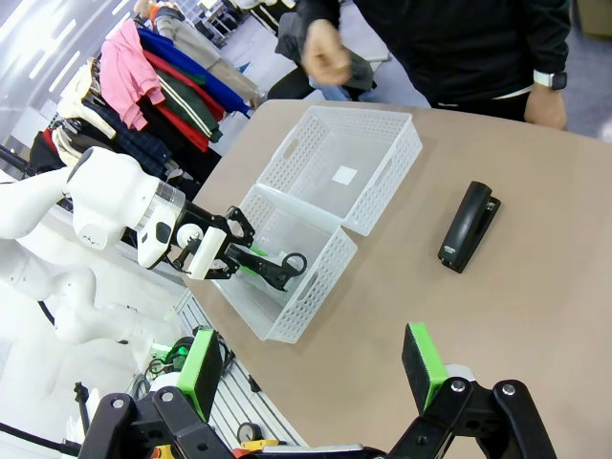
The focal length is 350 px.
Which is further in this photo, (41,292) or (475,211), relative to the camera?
(41,292)

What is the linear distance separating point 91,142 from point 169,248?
1.65 m

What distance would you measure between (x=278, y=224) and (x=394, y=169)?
0.28m

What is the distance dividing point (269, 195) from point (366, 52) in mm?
2510

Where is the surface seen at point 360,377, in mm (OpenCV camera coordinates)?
(75, 198, 456)

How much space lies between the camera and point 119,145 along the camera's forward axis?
70.01 inches

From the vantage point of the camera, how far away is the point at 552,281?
345 millimetres

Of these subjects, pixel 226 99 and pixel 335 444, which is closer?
pixel 335 444

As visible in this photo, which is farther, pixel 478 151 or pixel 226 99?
pixel 226 99

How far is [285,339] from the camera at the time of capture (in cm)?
53.6

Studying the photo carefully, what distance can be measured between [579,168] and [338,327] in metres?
0.43

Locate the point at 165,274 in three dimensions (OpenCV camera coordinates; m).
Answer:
(-0.993, 0.277, 2.315)

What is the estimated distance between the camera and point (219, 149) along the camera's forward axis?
2460 millimetres

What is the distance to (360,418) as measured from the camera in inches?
16.66

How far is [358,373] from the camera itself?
18.13 inches

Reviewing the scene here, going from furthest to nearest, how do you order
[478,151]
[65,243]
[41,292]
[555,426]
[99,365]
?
1. [99,365]
2. [65,243]
3. [41,292]
4. [478,151]
5. [555,426]

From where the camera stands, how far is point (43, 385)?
1.53 metres

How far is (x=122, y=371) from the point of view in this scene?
77.19 inches

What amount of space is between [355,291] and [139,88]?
1.70m

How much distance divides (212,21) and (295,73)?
319.3cm

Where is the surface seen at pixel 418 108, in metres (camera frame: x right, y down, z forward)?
(0.220, -0.249, 0.627)

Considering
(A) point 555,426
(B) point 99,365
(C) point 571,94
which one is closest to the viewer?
(A) point 555,426

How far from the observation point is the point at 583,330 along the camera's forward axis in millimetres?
294
